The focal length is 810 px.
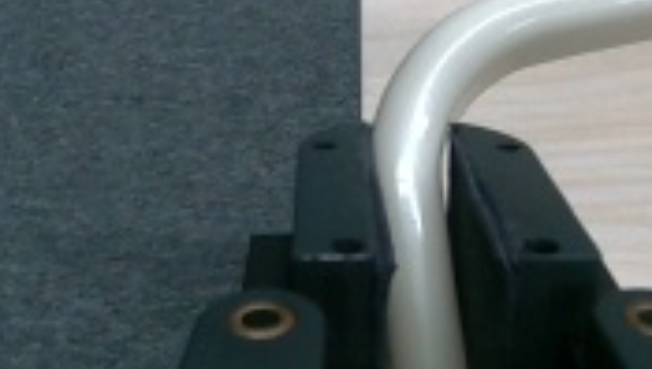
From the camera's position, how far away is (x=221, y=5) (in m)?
1.070

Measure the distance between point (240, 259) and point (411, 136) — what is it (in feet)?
2.716

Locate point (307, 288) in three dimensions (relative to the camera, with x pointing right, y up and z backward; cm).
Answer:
(-0.2, -1.0, -7.7)

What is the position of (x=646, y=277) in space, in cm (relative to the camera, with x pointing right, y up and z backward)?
(9.7, -2.8, -24.3)

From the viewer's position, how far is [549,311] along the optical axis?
76 millimetres

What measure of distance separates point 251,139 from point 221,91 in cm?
8.0

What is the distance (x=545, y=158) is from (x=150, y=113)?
78.9 cm

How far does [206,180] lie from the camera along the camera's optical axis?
956 mm

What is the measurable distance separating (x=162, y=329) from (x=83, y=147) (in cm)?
24.8

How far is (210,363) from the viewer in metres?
0.065

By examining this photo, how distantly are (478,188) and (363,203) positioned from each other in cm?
1.4

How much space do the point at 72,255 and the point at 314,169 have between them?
86.6 cm

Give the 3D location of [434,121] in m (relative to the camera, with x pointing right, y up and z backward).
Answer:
(0.013, 0.008, -0.098)

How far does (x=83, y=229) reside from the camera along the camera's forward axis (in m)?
0.924

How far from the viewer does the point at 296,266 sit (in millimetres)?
77

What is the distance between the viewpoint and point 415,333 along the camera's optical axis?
8.9 centimetres

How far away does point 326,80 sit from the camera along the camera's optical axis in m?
1.024

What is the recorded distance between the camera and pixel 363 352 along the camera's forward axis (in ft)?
0.258
